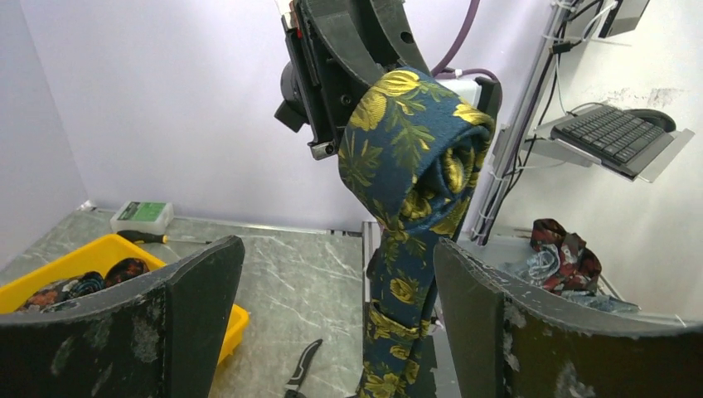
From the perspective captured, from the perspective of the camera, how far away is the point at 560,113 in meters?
0.750

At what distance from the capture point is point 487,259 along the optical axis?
34.45 inches

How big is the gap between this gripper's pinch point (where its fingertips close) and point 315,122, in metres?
0.105

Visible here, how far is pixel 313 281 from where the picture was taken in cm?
74.7

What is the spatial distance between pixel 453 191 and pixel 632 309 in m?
0.779

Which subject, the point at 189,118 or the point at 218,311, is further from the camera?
the point at 189,118

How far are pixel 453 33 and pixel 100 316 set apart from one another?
0.742 m

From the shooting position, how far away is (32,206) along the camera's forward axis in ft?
2.458

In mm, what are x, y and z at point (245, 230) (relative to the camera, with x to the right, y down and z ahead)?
(-257, 73, 878)

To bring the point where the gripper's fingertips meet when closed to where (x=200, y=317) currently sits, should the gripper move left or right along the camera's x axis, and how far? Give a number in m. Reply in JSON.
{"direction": "left", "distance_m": 0.040}

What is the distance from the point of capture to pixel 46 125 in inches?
30.07

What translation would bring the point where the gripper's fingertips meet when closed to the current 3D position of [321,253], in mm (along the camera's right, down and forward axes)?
(-61, 102, 677)

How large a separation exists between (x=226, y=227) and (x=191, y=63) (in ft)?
1.243

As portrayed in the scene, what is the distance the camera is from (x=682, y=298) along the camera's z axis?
1.181 m

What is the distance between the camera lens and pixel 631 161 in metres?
0.574

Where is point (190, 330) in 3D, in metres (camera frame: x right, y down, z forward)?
(-0.046, 0.037, 0.102)

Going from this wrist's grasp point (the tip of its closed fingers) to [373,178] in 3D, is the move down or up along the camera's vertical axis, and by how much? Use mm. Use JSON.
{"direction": "up", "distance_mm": 27}

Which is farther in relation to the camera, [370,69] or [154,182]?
[154,182]

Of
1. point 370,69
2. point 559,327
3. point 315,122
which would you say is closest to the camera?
point 559,327

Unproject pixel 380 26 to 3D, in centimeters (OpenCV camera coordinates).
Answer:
(1.7, -9.7, 19.7)

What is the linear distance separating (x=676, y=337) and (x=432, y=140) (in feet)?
0.328

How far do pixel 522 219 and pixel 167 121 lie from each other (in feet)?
3.146

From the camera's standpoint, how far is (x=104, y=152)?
33.09 inches

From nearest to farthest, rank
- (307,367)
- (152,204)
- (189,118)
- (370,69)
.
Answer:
1. (370,69)
2. (307,367)
3. (189,118)
4. (152,204)

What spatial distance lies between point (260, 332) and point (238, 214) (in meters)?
0.380

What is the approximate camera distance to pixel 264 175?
0.862 m

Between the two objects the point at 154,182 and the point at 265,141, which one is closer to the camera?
the point at 265,141
